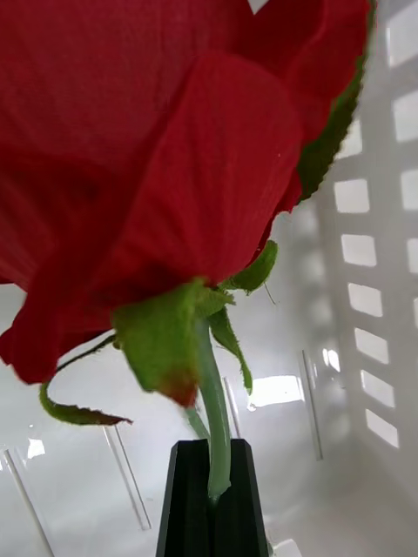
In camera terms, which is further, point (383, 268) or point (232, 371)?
point (232, 371)

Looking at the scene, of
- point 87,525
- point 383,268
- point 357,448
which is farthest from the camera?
point 357,448

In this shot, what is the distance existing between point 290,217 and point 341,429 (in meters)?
0.129

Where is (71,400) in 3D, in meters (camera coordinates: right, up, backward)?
(-0.065, -0.059, -0.166)

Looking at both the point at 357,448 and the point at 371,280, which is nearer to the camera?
the point at 371,280

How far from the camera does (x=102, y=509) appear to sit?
179mm

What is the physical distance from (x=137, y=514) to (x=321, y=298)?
0.154m

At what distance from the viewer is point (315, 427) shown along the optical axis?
19.8 centimetres

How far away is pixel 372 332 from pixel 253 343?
5.9 cm

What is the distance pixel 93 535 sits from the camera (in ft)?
0.591

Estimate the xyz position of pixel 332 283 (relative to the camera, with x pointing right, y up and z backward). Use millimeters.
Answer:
(67, -2, -179)

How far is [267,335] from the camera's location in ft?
0.598

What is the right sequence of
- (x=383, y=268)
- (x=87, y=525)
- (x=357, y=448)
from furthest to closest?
(x=357, y=448), (x=87, y=525), (x=383, y=268)

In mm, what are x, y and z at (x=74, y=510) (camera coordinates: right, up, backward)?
(-67, -120, -175)

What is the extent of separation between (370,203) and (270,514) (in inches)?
7.28

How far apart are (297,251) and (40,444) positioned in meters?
0.160

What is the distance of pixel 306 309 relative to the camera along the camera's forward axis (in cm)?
18.1

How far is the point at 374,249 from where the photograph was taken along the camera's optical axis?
154 millimetres

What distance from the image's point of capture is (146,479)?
0.181 m

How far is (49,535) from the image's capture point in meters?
0.175

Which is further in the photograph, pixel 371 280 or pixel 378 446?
pixel 378 446

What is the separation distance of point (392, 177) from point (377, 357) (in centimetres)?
8.8

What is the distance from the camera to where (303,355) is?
187mm
